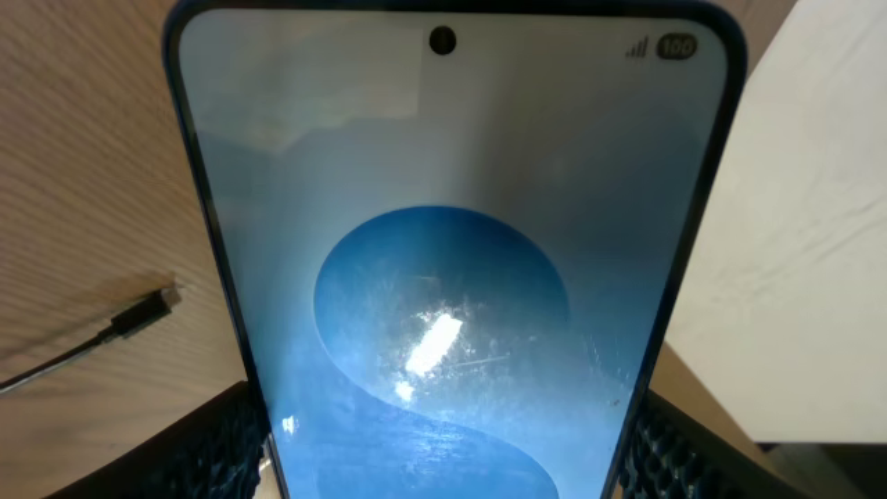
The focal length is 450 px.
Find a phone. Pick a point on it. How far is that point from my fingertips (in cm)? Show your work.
Where the fingertips would meet: pixel (442, 409), depth ≈ 9.5 cm
Phone: pixel (453, 151), depth ≈ 7.0 cm
Forward = object depth − fingertip depth = 7.0 − 9.5 = -2.5 cm
Right of the fingertips ≈ 0.2 cm
Down from the fingertips ≈ -4.9 cm
Distance = √(forward² + right² + down²) = √((-2.5)² + 0.2² + (-4.9)²) = 5.5 cm
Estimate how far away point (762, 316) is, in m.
0.580
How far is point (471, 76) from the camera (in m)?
0.065
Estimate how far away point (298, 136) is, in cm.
7.0
